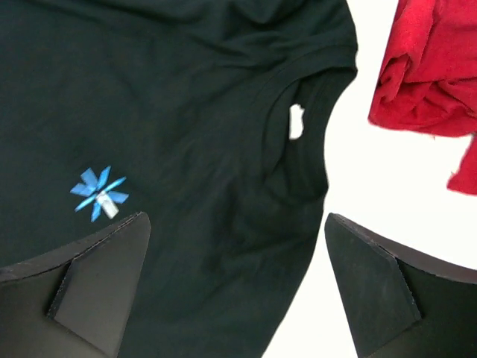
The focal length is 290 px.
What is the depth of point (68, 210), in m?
0.31
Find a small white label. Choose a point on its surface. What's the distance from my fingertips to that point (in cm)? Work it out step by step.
Where the fingertips would meet: pixel (235, 219), depth: about 14.9 cm
Small white label: pixel (296, 121), depth: about 29.7 cm
Ahead = object depth - fingertip depth = 29.7 - 14.9 = 14.8 cm
Right of the fingertips: about 6.1 cm
Down from the fingertips: about -7.7 cm
Straight-line distance = sqrt(ahead^2 + right^2 + down^2) = sqrt(14.8^2 + 6.1^2 + (-7.7)^2) = 17.8 cm
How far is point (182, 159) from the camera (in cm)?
30.5
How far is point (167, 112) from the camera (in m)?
0.30
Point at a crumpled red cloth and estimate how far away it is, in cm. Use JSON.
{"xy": [425, 67], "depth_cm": 26.1}
